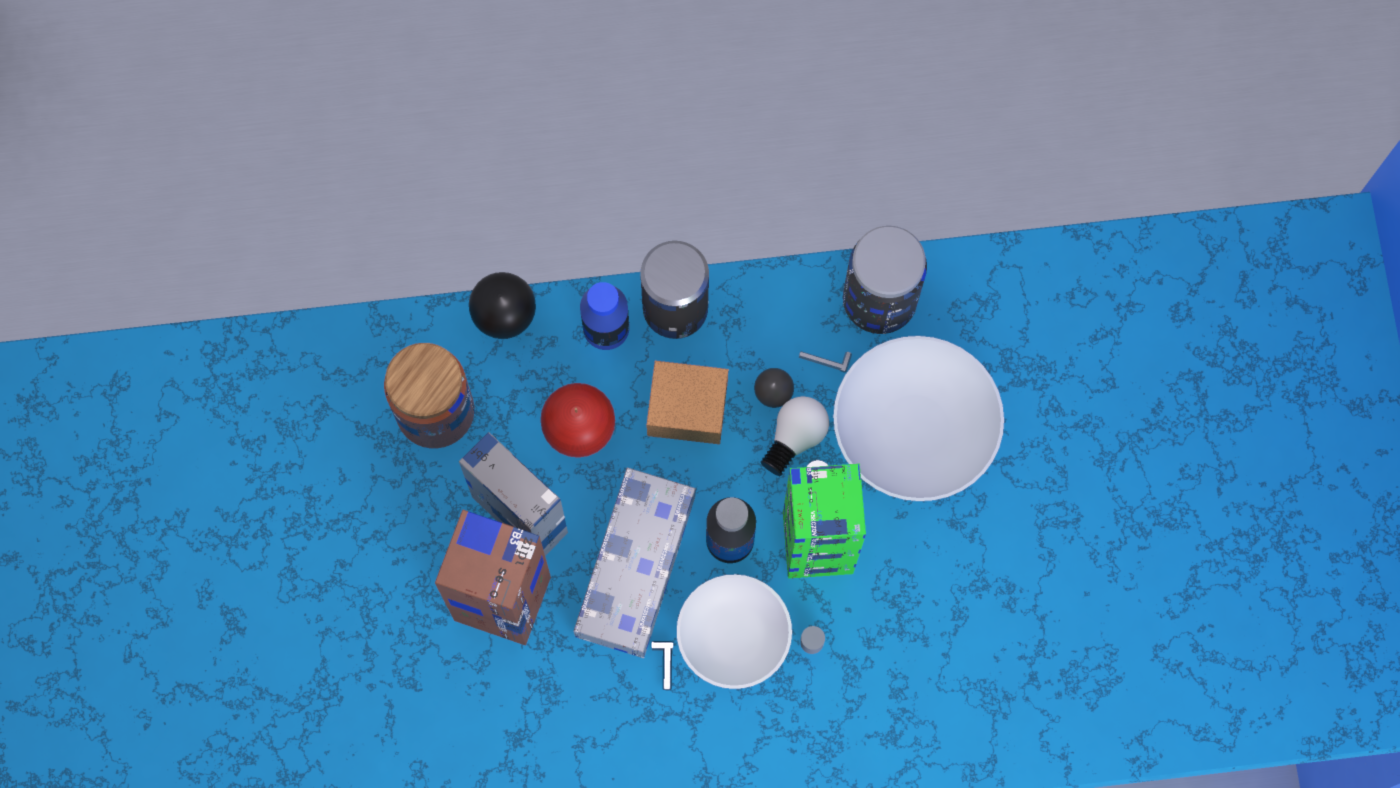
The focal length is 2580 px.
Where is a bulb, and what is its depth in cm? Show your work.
Position in the image: (796, 432)
Edge pixels: (784, 471), (812, 398)
Span in pixels = sqrt((812 - 784)^2 + (471 - 398)^2) = 78 px
Real span ≈ 7.7 cm
Distance from the camera = focal length * real span / span in pixels = 2580 * 7.7 / 78 = 254.7 cm
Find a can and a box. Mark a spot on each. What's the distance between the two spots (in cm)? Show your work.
Can: at (675, 289), depth ≈ 247.6 cm
Box: at (823, 520), depth ≈ 234.5 cm
Difference in the image plane ≈ 25.5 cm
Depth difference = 247.6 - 234.5 = 13.1 cm
Total distance = sqrt(difference in the image plane^2 + depth difference^2) = sqrt(25.5^2 + 13.1^2) = 28.7 cm
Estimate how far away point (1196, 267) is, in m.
2.611
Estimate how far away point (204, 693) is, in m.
2.496
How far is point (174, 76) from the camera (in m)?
3.430
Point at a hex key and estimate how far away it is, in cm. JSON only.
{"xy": [828, 362], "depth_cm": 257.8}
